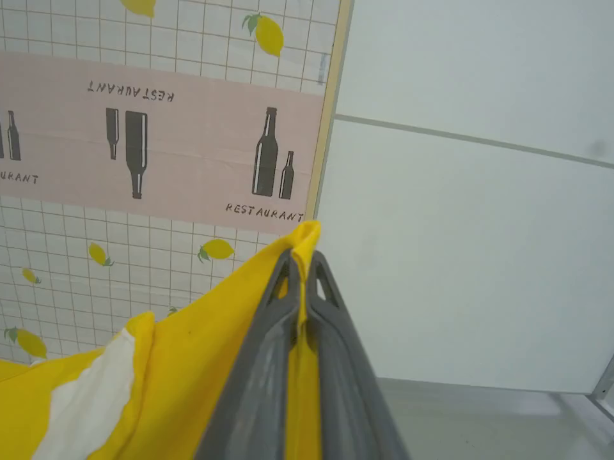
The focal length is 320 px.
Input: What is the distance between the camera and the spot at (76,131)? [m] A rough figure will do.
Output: ~0.63 m
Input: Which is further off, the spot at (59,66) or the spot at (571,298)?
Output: The spot at (571,298)
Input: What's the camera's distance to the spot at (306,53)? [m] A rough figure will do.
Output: ~0.61 m
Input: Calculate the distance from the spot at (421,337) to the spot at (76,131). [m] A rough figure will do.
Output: ~1.09 m
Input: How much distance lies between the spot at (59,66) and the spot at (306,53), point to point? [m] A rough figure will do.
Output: ~0.49 m
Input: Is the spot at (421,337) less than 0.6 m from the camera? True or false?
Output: False
